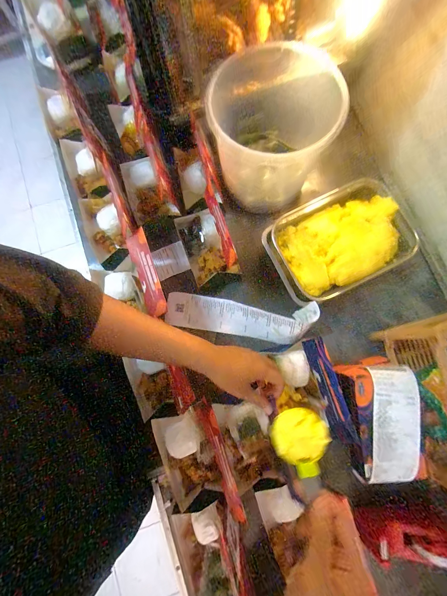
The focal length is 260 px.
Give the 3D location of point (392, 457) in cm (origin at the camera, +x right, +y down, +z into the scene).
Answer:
(28.7, 27.1, 45.0)

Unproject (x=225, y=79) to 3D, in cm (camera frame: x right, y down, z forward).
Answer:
(0.5, -44.0, 53.3)

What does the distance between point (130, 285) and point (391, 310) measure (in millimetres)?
606

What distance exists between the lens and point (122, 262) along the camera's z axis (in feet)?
1.926

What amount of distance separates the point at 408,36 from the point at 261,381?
0.725m

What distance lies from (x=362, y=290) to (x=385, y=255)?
97 millimetres

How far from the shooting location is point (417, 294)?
618 millimetres

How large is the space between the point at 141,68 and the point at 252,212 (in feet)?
1.365

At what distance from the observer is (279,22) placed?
531 millimetres

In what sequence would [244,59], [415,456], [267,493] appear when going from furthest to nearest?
[267,493] → [244,59] → [415,456]

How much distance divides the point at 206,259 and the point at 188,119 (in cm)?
32.1

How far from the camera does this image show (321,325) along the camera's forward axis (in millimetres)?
627

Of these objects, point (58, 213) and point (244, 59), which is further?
point (58, 213)

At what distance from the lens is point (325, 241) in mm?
579

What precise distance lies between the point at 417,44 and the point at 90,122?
2.393 feet

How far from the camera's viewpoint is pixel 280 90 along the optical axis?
1.964 feet

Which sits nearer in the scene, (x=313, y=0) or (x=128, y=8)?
(x=313, y=0)

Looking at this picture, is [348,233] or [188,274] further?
[188,274]

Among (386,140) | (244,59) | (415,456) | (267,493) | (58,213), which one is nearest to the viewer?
(415,456)

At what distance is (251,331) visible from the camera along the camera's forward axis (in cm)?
60.6

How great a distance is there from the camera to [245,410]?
524 mm

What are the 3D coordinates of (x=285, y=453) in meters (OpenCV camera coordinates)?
(0.067, 0.167, 0.285)

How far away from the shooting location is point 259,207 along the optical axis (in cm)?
66.9
